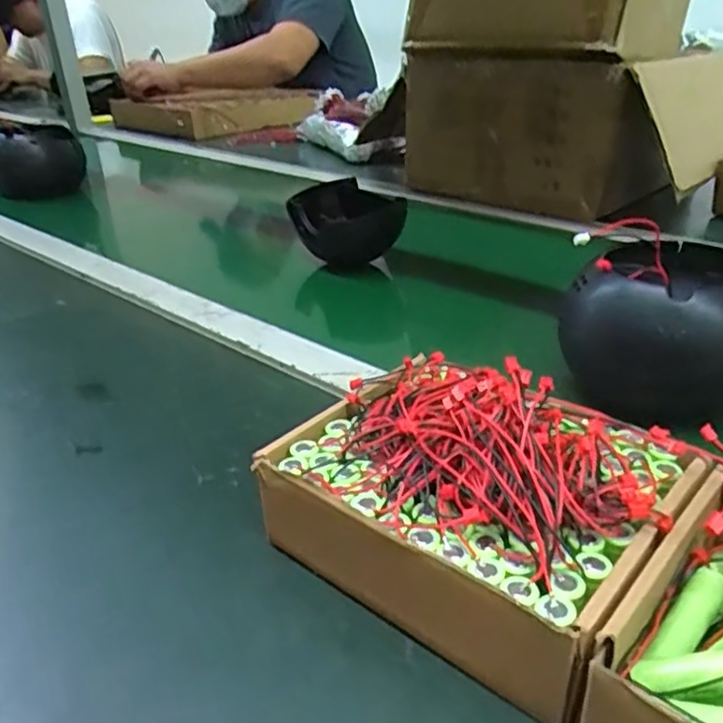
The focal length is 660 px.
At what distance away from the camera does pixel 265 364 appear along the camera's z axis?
516 millimetres

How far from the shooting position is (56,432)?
1.406ft

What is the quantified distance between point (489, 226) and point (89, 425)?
590mm

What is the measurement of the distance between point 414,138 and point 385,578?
2.677 ft

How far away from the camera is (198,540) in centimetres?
34.2

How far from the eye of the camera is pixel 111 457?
1.322 feet

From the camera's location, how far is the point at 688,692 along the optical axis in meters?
0.216

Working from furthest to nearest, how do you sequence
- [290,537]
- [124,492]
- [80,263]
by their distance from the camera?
[80,263]
[124,492]
[290,537]

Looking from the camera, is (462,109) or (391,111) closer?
(462,109)

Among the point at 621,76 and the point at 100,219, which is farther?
the point at 100,219

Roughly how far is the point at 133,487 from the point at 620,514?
262mm

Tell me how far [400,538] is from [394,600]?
0.037 meters

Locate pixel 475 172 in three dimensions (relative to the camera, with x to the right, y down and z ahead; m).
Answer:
(0.154, -0.254, 0.908)

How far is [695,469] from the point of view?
0.289 m

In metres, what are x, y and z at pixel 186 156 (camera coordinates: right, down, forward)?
(-0.334, -0.390, 1.288)

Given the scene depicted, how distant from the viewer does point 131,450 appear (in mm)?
409

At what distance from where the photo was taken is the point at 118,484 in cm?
38.1

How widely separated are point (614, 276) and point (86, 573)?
0.353 metres

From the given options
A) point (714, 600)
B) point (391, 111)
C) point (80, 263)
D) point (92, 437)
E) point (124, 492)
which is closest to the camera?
point (714, 600)

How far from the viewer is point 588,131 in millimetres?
777

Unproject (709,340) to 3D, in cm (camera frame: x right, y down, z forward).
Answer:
(20.3, -1.2, 38.7)

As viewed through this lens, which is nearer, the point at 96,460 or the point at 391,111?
the point at 96,460
